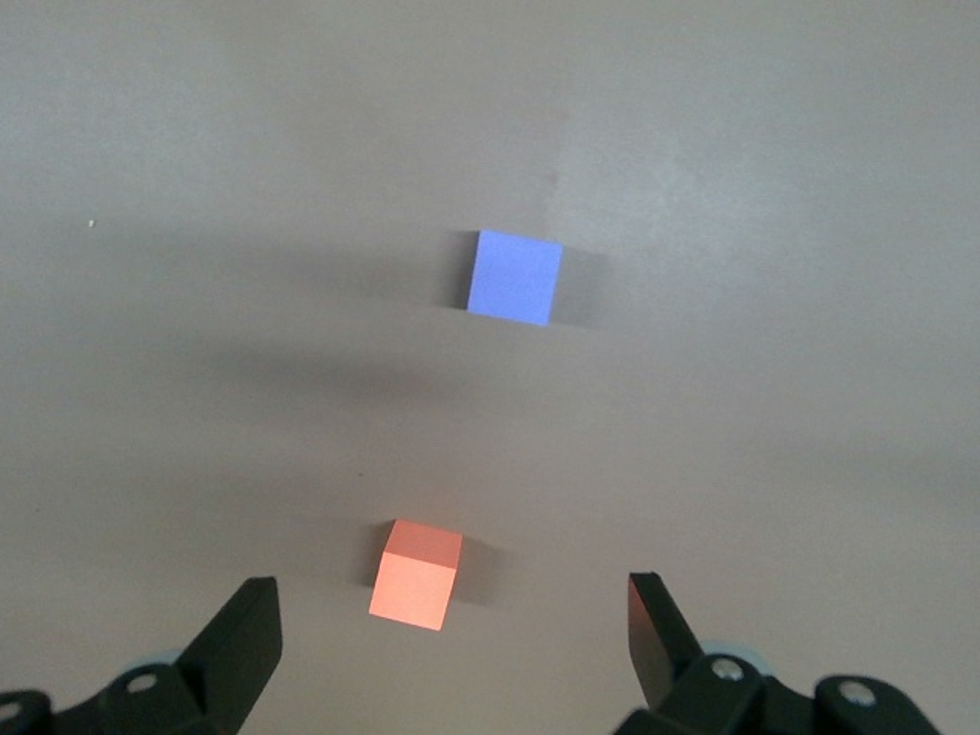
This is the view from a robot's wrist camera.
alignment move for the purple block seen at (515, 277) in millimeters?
29 right, 95 up
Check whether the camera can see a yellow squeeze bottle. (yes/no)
No.
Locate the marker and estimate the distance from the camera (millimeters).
Marker not found.
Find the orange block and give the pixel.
(415, 574)
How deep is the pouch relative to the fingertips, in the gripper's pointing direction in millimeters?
No pouch visible.
